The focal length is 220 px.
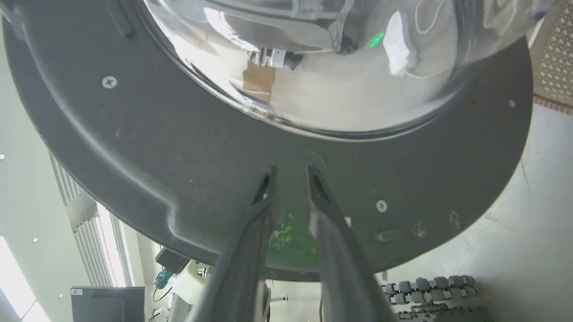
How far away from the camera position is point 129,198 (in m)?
0.095

